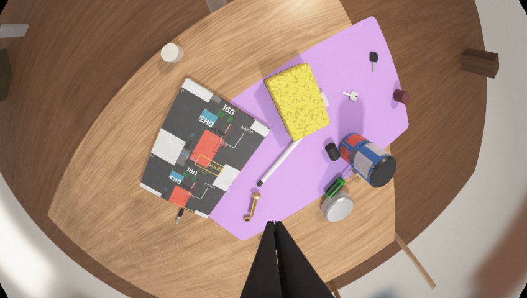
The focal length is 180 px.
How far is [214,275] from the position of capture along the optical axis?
0.526 m

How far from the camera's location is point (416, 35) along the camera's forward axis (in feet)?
3.572

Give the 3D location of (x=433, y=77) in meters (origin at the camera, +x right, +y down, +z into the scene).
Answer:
(1.893, -0.796, 1.301)

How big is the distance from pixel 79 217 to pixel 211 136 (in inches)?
22.11

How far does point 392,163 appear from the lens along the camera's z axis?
10.50 inches

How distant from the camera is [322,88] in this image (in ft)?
1.046

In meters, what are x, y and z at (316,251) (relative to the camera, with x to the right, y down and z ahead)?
(0.183, 0.354, 0.547)

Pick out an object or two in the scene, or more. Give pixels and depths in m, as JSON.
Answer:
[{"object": "book", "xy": [200, 150], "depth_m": 0.319}, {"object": "cap", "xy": [171, 53], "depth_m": 0.227}, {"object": "pen", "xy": [278, 163], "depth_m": 0.359}, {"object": "plug", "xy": [325, 98], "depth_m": 0.322}, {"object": "bolt", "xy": [256, 197], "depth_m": 0.374}, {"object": "charger", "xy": [332, 152], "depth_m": 0.355}]

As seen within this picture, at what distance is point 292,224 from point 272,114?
0.981 feet

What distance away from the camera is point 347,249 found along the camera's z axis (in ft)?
1.928

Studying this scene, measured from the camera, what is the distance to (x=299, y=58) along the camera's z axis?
0.949 ft

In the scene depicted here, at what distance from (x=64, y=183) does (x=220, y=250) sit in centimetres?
51.7

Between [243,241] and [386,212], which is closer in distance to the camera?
[243,241]

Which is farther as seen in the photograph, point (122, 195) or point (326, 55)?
point (122, 195)

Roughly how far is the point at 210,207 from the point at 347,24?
1.548ft

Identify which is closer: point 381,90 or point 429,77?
point 381,90

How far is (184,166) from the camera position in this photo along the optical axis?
12.87 inches

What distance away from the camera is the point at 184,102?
0.279 metres
